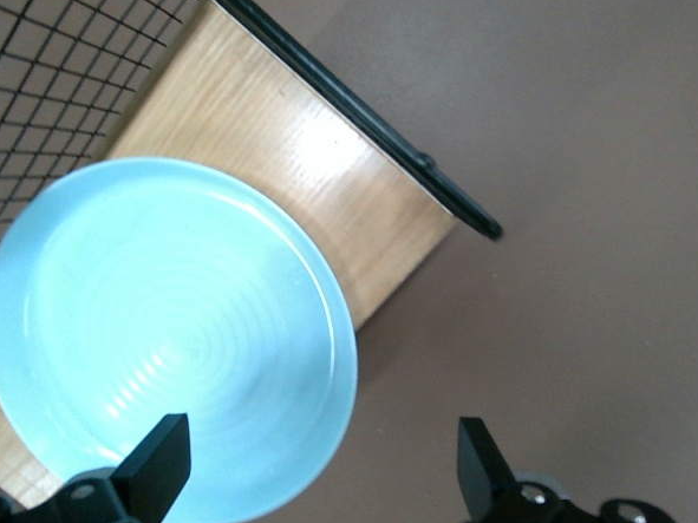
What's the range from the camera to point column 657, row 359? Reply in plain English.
The scene depth at point column 657, row 359 is 36.7 centimeters.

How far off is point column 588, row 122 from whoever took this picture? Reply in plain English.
The camera sees point column 588, row 122 at a depth of 34.1 centimeters.

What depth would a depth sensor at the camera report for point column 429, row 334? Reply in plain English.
Relative to the camera, point column 429, row 334 sits at a depth of 38.5 centimeters.

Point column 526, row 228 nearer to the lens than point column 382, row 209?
No.

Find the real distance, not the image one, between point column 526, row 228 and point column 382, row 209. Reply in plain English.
Measured in 3D, the distance from point column 526, row 228 to point column 382, row 209 is 19.0 centimeters.

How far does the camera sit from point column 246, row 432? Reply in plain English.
The z-distance from the camera to point column 246, row 432 is 23.6 centimeters.

